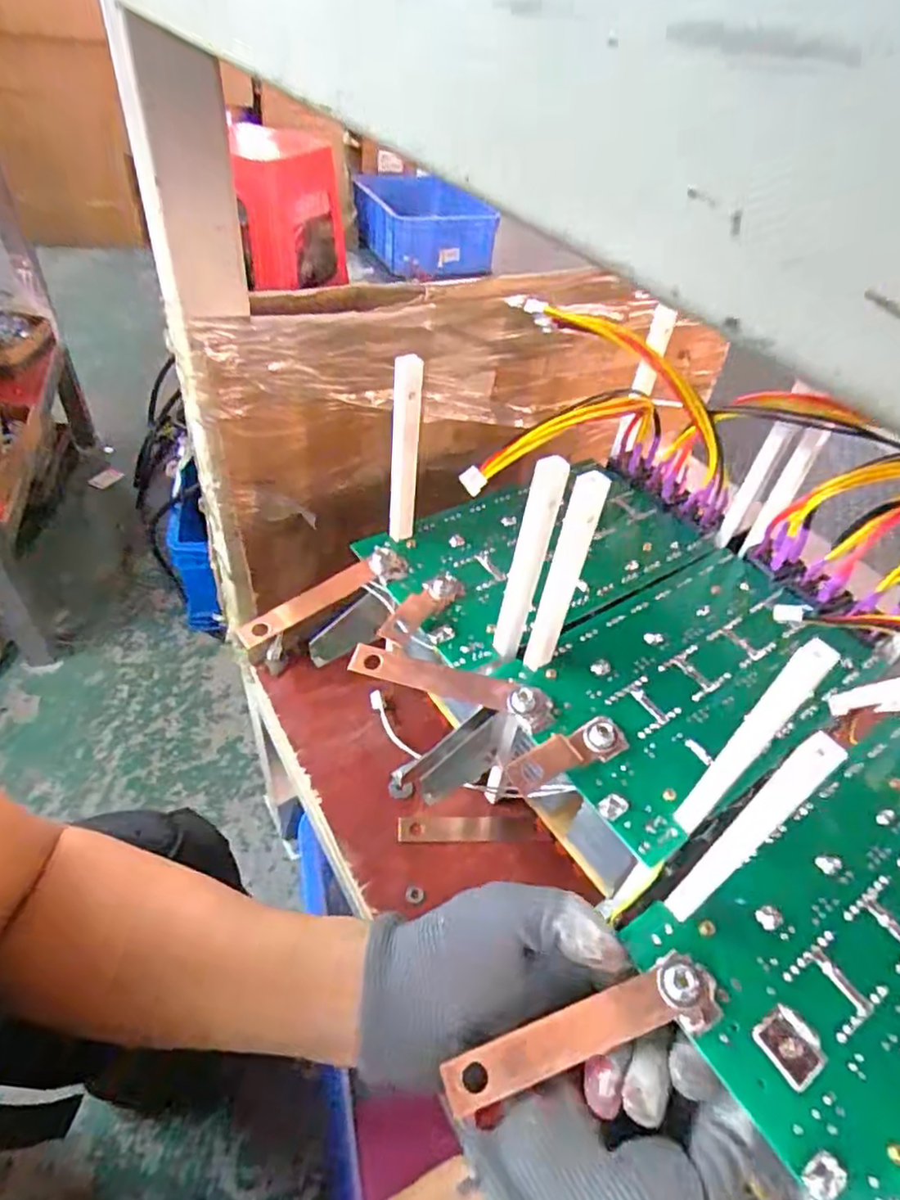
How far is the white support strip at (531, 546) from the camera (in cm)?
34.3
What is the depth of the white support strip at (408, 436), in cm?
40.5
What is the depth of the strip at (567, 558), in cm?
33.6
